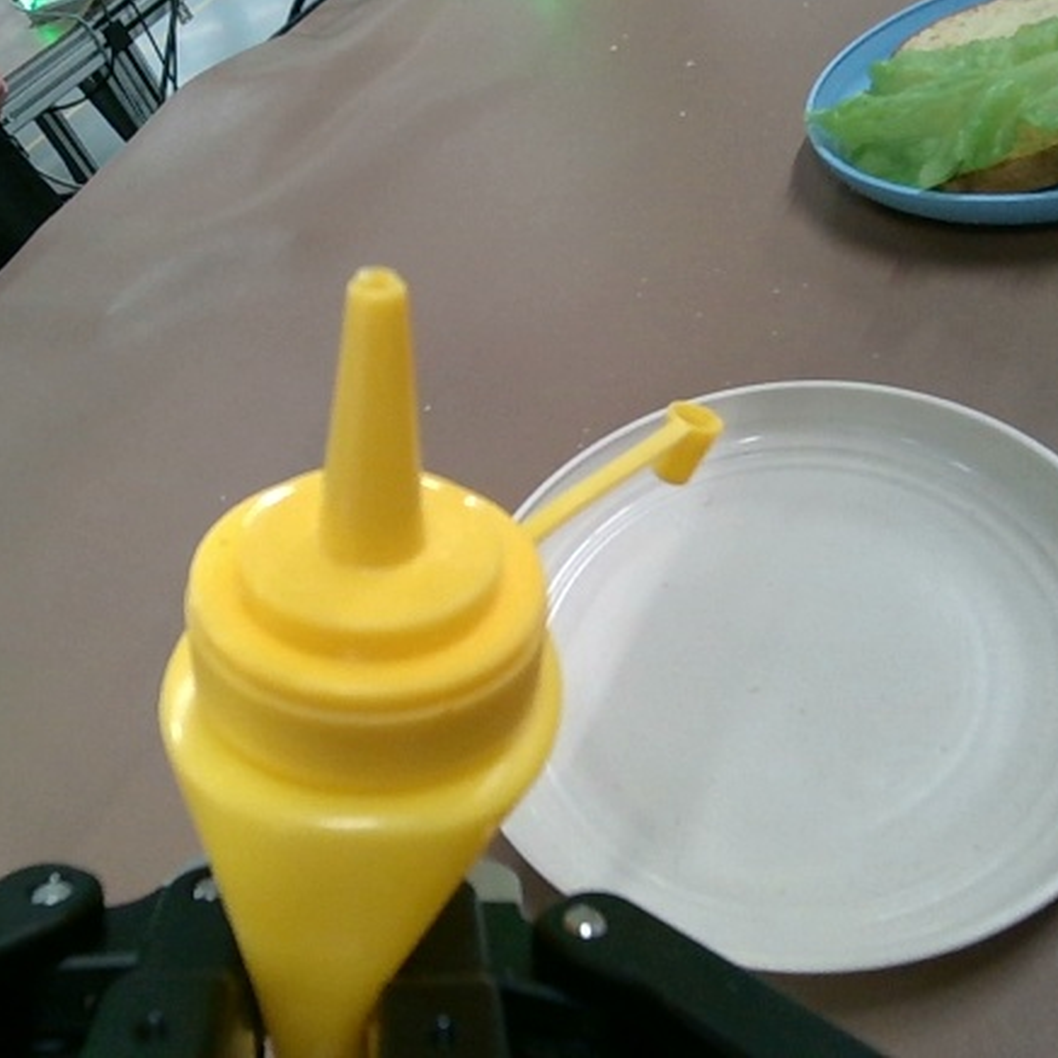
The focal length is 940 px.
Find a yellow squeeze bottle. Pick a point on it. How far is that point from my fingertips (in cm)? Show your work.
Where the fingertips would meet: at (379, 822), depth ≈ 16.4 cm
Yellow squeeze bottle: at (364, 696), depth ≈ 8.9 cm
Forward = object depth − fingertip depth = 8.9 − 16.4 = -7.5 cm
Right of the fingertips ≈ 0.3 cm
Down from the fingertips ≈ -3.9 cm
Total distance = √(forward² + right² + down²) = √((-7.5)² + 0.3² + (-3.9)²) = 8.5 cm
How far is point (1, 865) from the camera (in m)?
0.358
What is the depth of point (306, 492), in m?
0.100
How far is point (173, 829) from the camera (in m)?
0.339
